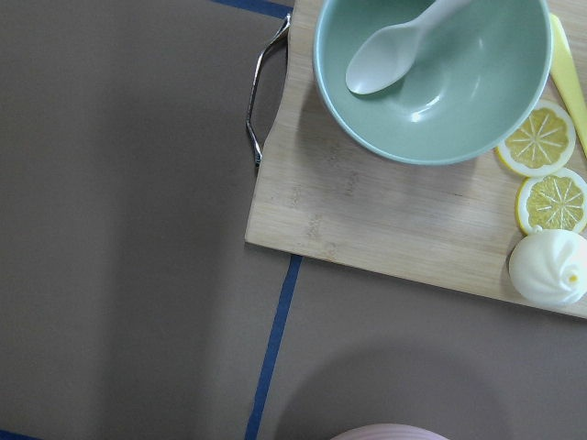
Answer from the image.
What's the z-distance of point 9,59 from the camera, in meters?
0.327 m
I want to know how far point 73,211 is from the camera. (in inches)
13.3 in
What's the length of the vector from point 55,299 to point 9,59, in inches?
7.6 in
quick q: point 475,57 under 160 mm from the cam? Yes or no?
No
